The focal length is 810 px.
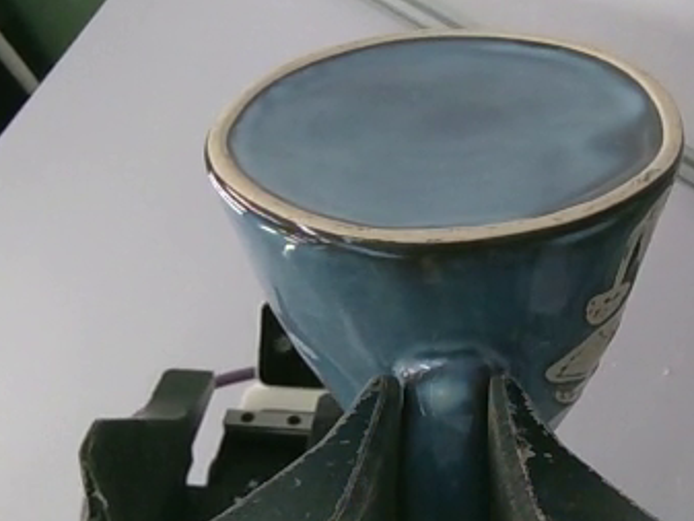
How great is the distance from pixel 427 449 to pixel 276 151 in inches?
2.56

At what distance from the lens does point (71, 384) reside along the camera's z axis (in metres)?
0.824

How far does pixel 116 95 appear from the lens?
0.888 metres

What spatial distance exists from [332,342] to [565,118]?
2.58 inches

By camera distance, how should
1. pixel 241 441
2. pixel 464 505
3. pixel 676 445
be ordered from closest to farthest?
pixel 464 505
pixel 241 441
pixel 676 445

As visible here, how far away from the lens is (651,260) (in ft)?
2.800

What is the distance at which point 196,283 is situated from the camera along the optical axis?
2.769ft

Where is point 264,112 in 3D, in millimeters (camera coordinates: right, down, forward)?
(-16, -30, 171)

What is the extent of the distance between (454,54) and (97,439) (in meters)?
0.148

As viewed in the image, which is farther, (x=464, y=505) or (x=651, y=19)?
(x=651, y=19)

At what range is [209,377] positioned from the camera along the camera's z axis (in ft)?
1.117

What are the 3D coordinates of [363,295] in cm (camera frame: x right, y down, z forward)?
(0.3, 0.6, 14.0)

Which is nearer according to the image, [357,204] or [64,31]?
[357,204]

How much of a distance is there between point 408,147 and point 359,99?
0.070 ft

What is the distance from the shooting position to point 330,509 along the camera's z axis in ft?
0.281

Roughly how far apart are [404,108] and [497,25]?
0.753 meters

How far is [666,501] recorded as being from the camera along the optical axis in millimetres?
799

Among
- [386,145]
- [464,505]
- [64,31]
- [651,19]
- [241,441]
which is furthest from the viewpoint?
[64,31]

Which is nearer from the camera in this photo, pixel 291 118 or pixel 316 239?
pixel 316 239

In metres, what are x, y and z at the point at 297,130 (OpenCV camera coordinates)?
(-0.009, -0.026, 0.165)

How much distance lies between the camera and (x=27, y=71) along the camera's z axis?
2.727 m

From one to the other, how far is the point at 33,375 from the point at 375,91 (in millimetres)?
734

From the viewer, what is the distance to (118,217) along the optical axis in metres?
0.860
